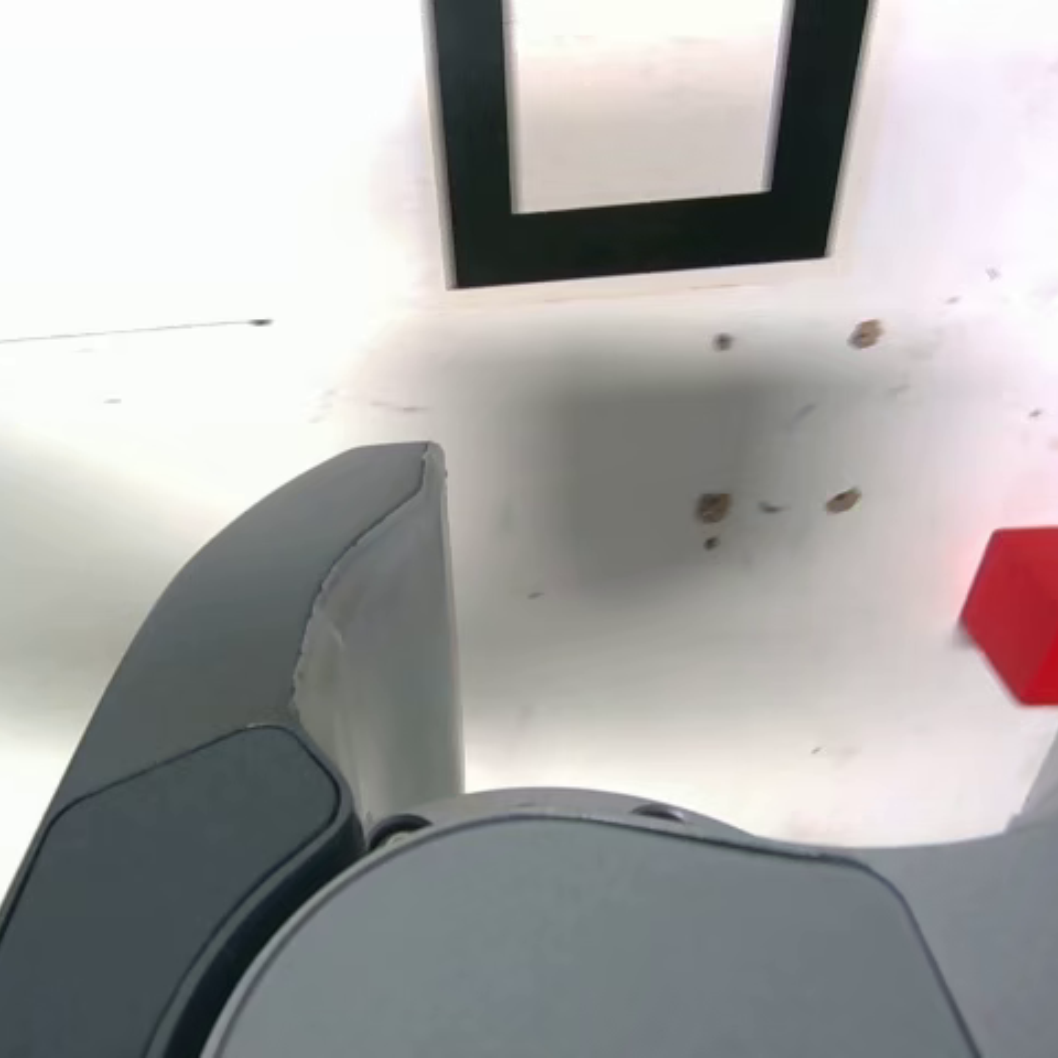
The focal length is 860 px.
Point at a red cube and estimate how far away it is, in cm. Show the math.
Pixel: (1052, 585)
Edges: (1052, 527), (1052, 704)
Apparent size = 704 − 527 = 177 px
Real size ≈ 5.4 cm
Depth = focal length × real size / apparent size = 860 × 5.4 / 177 = 26.2 cm
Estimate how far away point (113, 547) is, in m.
0.28
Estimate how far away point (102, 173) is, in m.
0.21
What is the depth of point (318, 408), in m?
0.25
